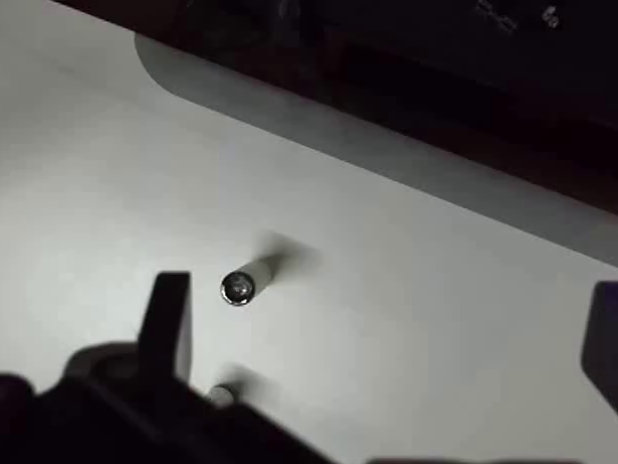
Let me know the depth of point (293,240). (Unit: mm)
Approximately 582 mm

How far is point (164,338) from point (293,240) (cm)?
Approximately 45.6 cm

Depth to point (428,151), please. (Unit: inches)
Approximately 22.3 in

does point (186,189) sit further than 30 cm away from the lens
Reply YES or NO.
YES

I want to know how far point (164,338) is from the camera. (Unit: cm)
Approximately 12.7 cm

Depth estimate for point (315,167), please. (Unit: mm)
Approximately 577 mm

